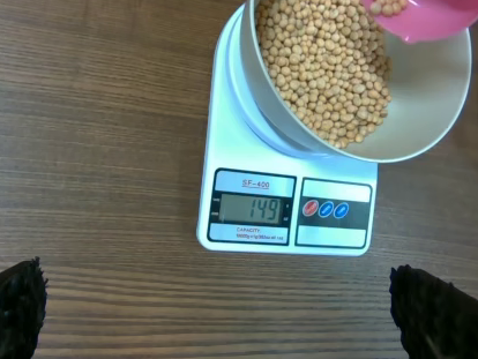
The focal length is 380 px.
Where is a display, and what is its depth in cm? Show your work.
Position in the image: (255, 209)
Endpoints: (221, 207), (281, 210)
Size in pixels = sqrt((281 - 221)^2 + (210 - 207)^2) = 60 px
Actual size ≈ 4.8 cm
Distance from the camera = focal length * actual size / size in pixels = 380 * 4.8 / 60 = 30.4 cm
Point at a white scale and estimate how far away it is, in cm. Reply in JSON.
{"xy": [286, 195], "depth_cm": 29.6}
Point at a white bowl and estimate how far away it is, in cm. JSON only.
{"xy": [430, 80], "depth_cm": 28.0}
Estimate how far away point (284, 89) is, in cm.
26.0
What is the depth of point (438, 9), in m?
0.211
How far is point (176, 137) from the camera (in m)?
0.294
